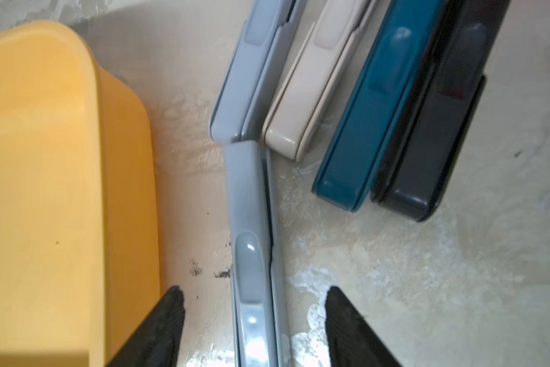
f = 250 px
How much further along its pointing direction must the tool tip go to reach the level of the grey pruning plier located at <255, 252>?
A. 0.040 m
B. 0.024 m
A
